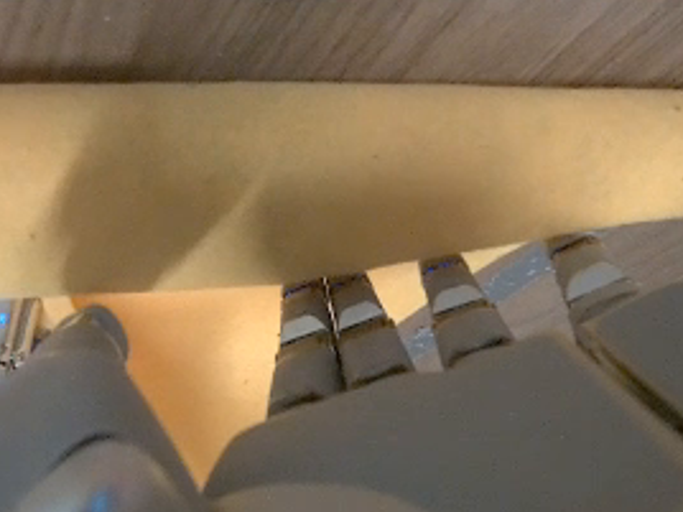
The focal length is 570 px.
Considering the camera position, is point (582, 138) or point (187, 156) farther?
point (582, 138)

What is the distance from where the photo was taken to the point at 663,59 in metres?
0.144

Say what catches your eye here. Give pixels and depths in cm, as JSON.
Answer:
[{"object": "folded felt", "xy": [149, 194], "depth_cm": 9.7}]

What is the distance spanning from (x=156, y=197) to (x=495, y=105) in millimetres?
71

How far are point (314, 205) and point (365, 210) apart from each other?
1.0cm

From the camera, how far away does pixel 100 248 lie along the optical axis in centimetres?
9.7

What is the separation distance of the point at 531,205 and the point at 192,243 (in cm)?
7.0

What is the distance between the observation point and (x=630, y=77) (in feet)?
0.479

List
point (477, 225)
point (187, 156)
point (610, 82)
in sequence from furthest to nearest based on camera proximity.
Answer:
point (610, 82) → point (477, 225) → point (187, 156)

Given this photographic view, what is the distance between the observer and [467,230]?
0.121 m

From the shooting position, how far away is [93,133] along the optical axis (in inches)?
3.66

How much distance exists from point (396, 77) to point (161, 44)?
5.4cm

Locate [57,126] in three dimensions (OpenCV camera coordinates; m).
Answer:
(-0.049, -0.021, 0.091)

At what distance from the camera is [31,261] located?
0.309ft

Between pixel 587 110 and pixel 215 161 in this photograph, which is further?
pixel 587 110

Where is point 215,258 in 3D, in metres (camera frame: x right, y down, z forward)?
(-0.024, 0.000, 0.105)

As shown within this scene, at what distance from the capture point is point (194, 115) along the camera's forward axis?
0.099 m

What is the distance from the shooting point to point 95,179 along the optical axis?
9.3 cm
